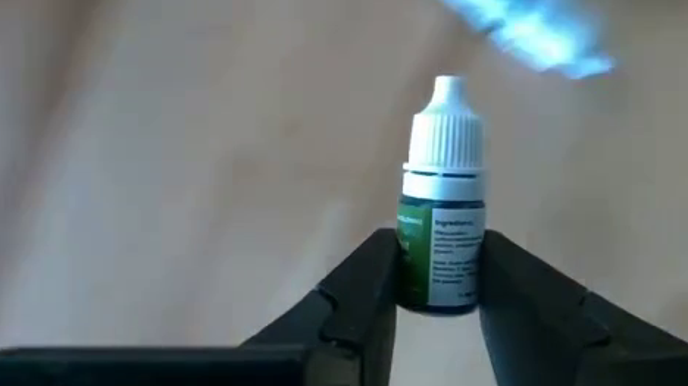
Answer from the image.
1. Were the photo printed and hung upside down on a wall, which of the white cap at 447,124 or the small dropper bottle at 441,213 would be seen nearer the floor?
the white cap
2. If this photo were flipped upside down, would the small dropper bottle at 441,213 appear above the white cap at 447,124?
yes
